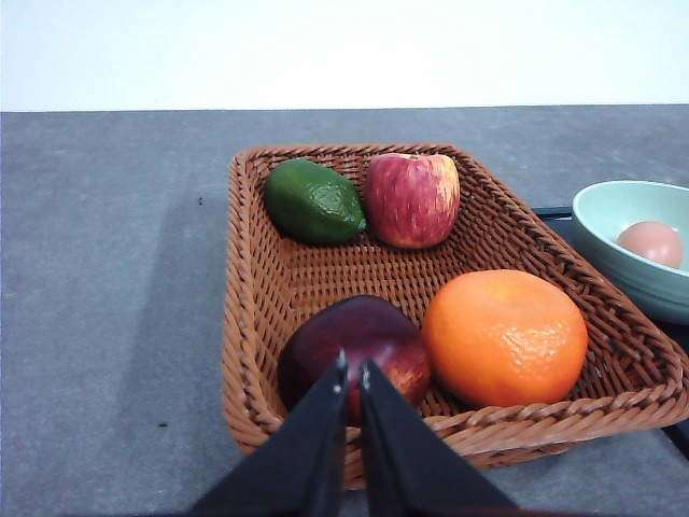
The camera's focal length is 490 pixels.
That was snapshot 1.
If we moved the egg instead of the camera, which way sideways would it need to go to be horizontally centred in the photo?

left

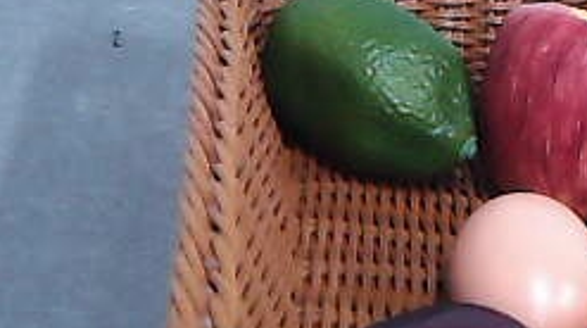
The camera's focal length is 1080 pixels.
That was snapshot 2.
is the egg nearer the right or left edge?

right

